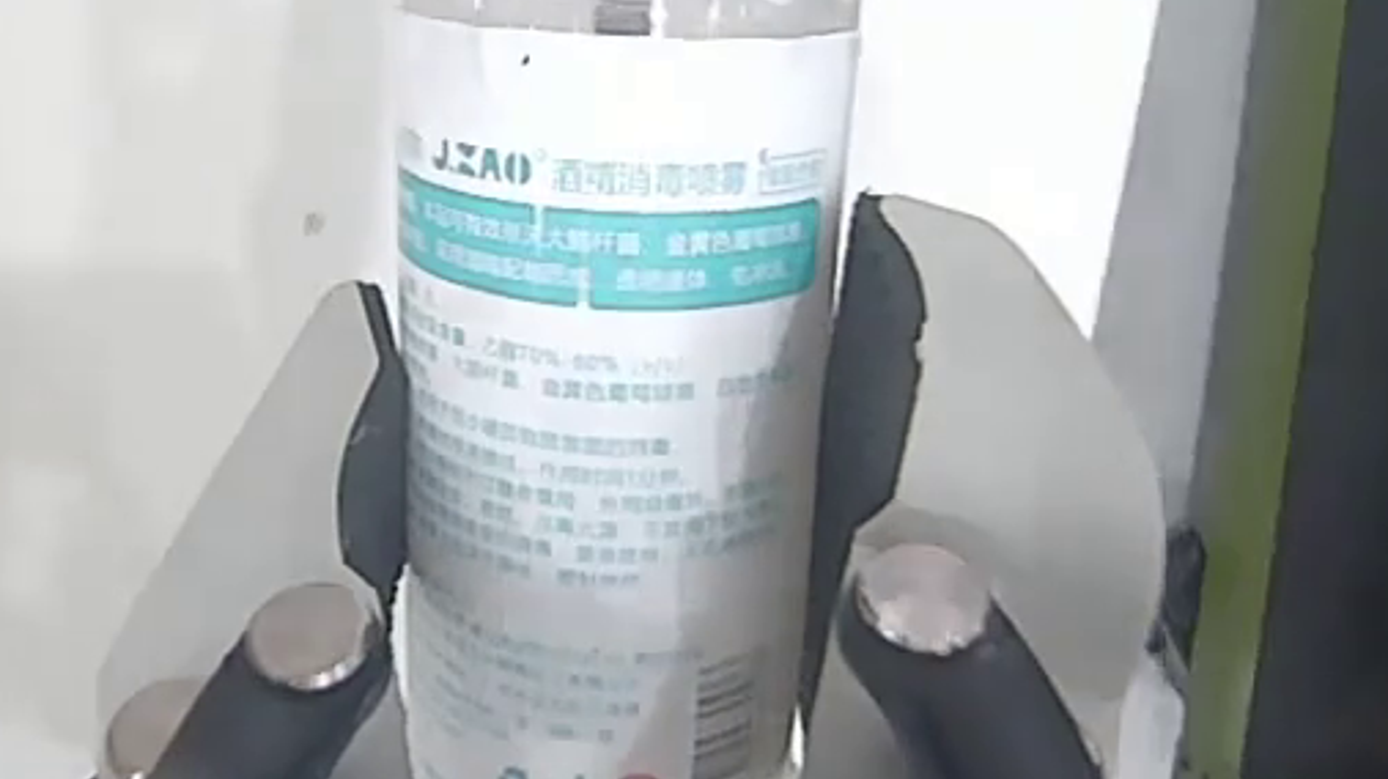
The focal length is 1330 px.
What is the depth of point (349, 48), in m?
0.273
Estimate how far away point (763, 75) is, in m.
0.102
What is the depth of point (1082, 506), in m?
0.097
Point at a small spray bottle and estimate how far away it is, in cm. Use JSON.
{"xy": [629, 61], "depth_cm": 9.9}
